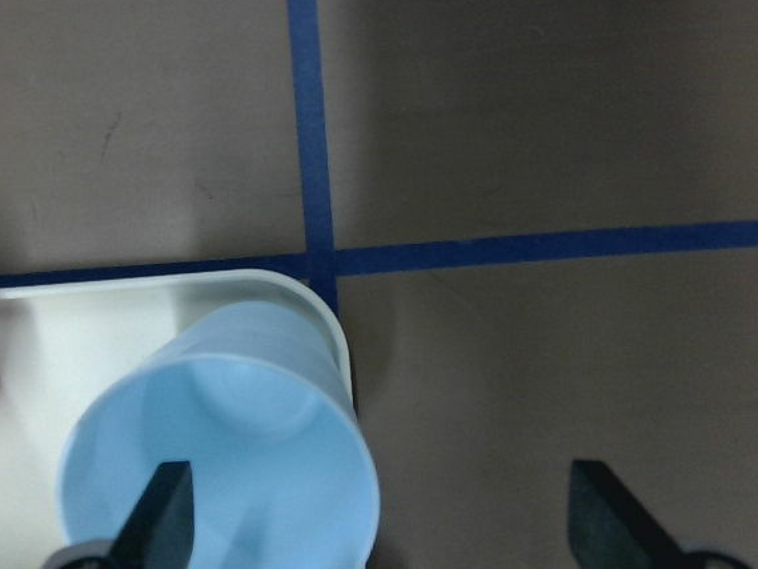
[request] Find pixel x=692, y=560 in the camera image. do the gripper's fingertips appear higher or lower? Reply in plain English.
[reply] In the camera image, the gripper's fingertips appear higher than pixel x=692, y=560.
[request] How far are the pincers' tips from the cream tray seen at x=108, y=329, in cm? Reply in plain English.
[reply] Distance is 11 cm.
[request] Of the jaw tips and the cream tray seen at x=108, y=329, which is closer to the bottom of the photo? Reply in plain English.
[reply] The jaw tips are closer to the bottom edge than the cream tray seen at x=108, y=329.
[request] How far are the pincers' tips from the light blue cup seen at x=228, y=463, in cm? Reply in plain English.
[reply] Distance is 6 cm.
